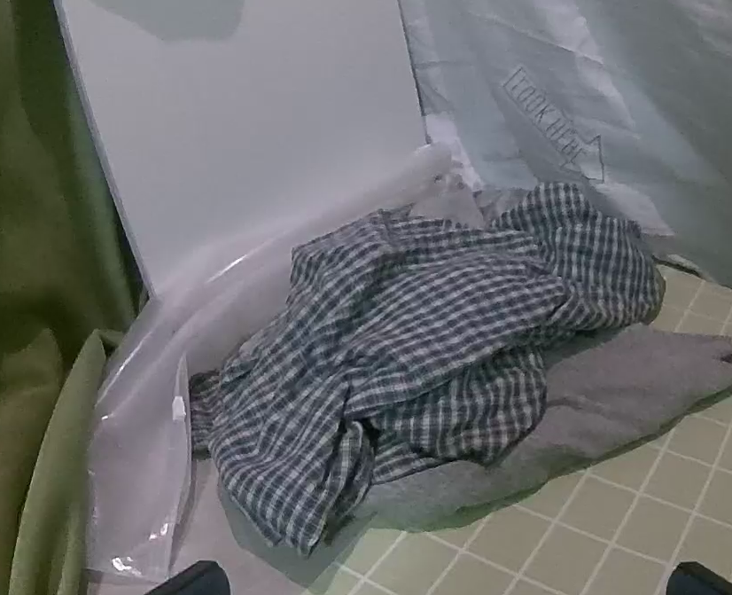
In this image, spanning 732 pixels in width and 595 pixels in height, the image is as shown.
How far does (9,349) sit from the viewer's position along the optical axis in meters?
0.50

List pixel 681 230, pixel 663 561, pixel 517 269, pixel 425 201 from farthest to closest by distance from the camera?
pixel 425 201, pixel 681 230, pixel 517 269, pixel 663 561

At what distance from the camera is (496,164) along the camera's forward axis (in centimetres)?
73.5

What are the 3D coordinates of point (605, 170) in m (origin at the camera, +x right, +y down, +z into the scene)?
(0.233, -0.131, 0.616)

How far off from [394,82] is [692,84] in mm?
338

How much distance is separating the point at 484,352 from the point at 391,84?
414 mm

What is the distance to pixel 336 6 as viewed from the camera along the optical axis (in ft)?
2.14

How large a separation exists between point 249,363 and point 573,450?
0.775 ft

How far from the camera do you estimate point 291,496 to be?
35.1cm

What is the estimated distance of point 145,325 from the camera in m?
0.53

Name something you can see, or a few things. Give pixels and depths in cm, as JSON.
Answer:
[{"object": "white board", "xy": [237, 33], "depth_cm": 58.0}, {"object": "grey garment", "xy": [618, 387], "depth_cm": 43.4}]

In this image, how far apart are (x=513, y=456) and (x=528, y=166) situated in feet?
1.32

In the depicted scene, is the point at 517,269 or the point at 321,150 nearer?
the point at 517,269

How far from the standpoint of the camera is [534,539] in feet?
1.18

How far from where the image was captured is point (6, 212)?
48.2 centimetres

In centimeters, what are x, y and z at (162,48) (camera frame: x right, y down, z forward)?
(-18.1, -22.2, 53.2)

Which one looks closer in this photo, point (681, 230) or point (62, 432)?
point (62, 432)

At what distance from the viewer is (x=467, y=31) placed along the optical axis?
0.67 metres
